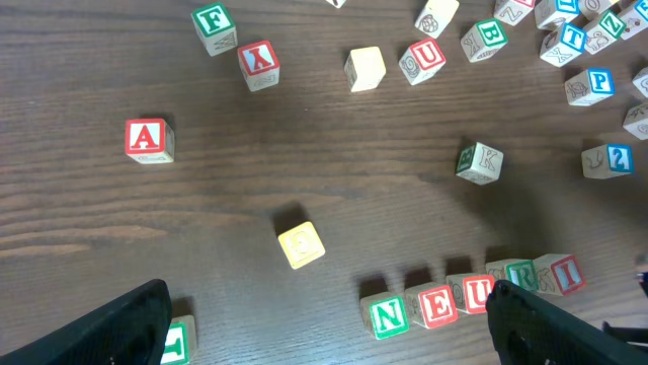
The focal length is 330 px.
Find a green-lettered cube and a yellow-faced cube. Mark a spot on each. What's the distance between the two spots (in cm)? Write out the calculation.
Green-lettered cube: pixel (215, 24), depth: about 29.7 cm
Yellow-faced cube: pixel (302, 246), depth: about 27.0 cm
Gap across the image: about 21.2 cm
Depth gap = 29.7 - 27.0 = 2.7 cm
Straight-line distance = sqrt(gap across the image^2 + depth gap^2) = sqrt(21.2^2 + 2.7^2) = 21.4 cm
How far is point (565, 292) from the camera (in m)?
0.301
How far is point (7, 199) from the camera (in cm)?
26.7
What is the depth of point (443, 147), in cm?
34.4
